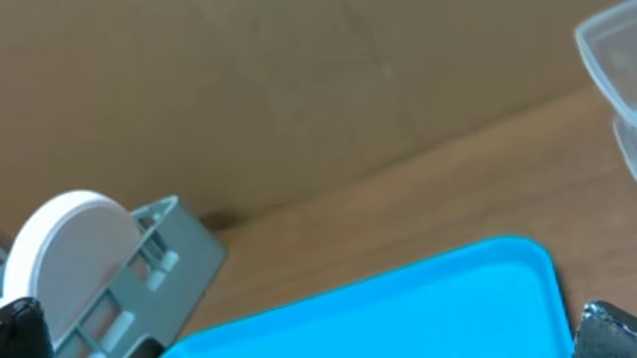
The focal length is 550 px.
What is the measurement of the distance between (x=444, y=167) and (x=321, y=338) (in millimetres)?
242

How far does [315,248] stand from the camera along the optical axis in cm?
63.9

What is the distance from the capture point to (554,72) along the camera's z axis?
1.955ft

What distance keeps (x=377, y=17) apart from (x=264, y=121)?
203mm

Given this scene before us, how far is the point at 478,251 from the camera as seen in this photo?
1.502ft

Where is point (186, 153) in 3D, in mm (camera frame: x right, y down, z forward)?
(-185, -36, 765)

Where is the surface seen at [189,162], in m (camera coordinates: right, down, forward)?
(-0.181, -0.025, 0.772)

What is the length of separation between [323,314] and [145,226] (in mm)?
350

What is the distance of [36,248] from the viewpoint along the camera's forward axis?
1.748ft

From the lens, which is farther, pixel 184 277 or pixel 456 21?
pixel 184 277

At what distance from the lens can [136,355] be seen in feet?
1.955

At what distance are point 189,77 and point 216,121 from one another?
6.9cm

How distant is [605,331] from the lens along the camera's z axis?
0.089 meters

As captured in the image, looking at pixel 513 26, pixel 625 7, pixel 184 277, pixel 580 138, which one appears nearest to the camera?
pixel 625 7

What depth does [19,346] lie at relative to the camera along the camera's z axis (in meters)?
0.088

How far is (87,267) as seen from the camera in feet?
1.933

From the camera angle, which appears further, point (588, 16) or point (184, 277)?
point (184, 277)

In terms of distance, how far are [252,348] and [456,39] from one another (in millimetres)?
384

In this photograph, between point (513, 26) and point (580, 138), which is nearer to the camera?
point (580, 138)

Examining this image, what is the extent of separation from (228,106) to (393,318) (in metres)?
0.362

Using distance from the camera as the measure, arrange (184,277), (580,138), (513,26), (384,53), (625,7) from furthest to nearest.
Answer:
(184,277)
(384,53)
(513,26)
(580,138)
(625,7)

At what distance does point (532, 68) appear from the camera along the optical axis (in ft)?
1.962

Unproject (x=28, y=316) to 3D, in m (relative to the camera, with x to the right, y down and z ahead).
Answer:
(-0.047, 0.022, 0.090)
